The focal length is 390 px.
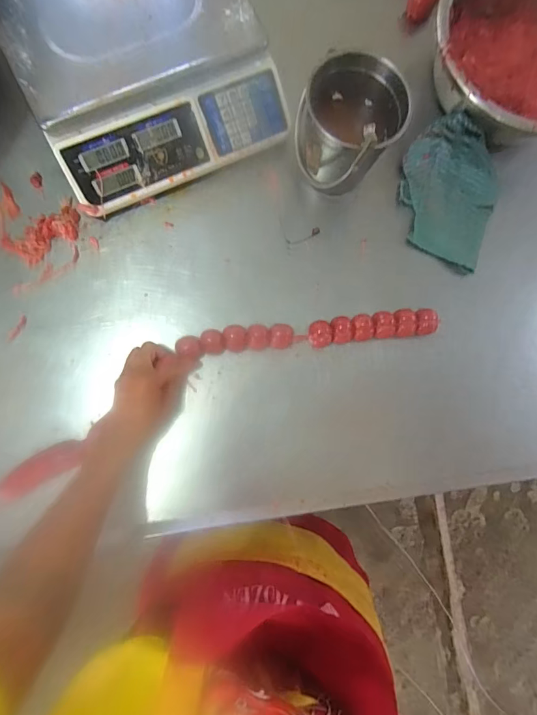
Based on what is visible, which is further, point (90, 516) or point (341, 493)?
point (341, 493)

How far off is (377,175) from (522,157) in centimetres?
27.6

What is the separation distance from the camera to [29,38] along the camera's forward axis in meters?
0.494

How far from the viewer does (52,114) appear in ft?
1.633

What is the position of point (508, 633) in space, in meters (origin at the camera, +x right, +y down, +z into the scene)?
(0.851, 0.980, 1.388)

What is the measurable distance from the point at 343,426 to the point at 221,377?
200 mm

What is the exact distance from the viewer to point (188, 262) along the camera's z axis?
588 millimetres

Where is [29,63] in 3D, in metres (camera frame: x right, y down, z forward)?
(-0.300, -0.368, 0.490)

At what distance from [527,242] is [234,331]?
0.509 metres

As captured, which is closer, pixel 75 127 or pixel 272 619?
pixel 272 619

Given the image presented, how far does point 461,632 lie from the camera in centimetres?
137.0

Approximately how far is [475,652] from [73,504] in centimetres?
161.9

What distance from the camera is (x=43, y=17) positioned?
1.637 feet

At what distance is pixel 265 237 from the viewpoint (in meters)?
0.595

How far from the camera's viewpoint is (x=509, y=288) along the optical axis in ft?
2.114

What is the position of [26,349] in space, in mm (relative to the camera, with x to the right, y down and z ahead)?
(-339, -11, 548)

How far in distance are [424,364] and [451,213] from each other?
0.764ft

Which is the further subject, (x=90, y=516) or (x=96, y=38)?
(x=96, y=38)

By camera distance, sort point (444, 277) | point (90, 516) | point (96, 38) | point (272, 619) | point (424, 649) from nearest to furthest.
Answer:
point (272, 619) → point (90, 516) → point (96, 38) → point (444, 277) → point (424, 649)

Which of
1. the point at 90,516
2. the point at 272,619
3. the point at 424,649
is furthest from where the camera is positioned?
the point at 424,649

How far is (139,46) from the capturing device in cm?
50.5

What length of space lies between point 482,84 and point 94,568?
2.892 feet

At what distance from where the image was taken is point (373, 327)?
573 millimetres
